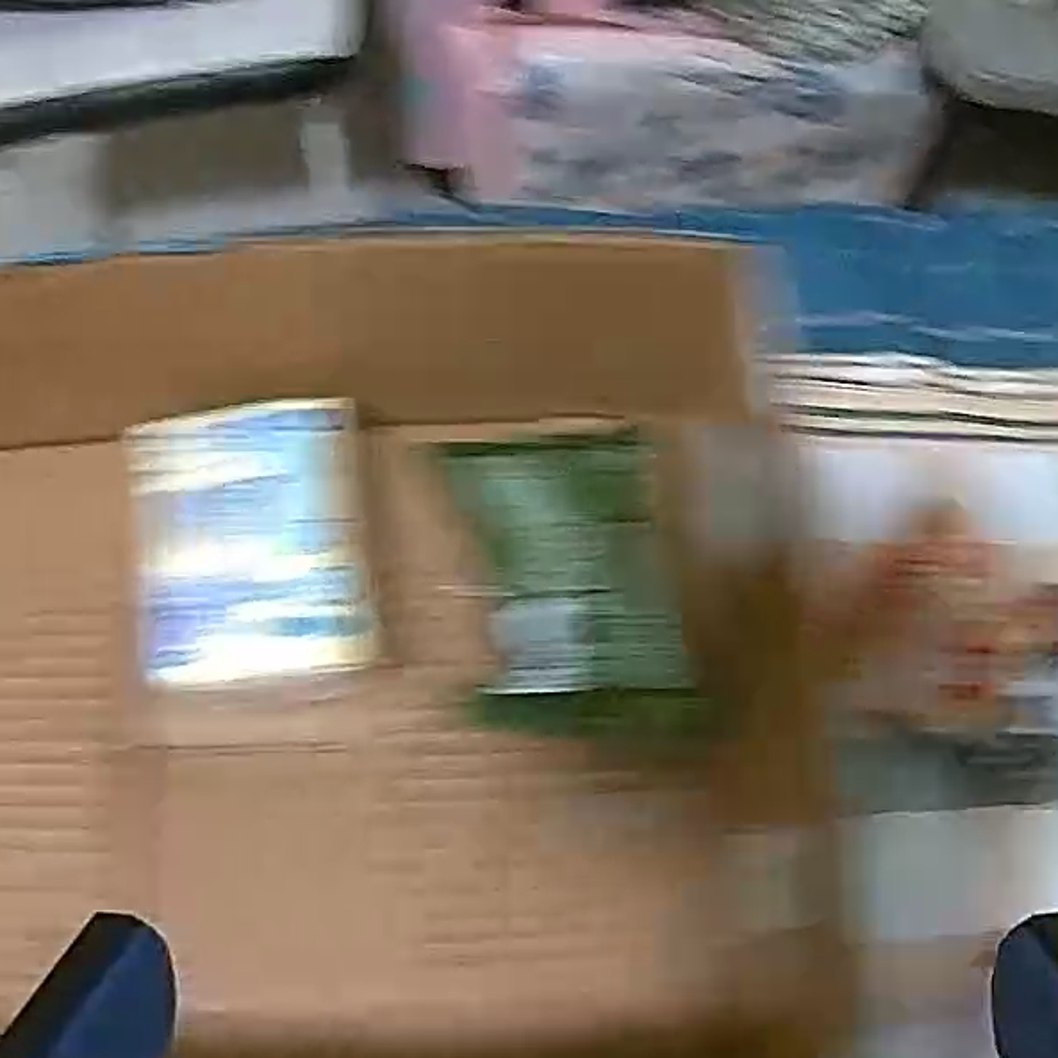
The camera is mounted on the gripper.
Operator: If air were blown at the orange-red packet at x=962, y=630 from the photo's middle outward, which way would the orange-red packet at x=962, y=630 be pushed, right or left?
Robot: Right.
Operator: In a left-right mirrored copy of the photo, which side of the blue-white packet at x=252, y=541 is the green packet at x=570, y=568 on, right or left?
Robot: Left.
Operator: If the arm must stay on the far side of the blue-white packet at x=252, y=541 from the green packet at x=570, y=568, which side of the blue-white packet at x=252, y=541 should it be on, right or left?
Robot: Left.
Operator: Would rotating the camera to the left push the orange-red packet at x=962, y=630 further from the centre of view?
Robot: Yes.
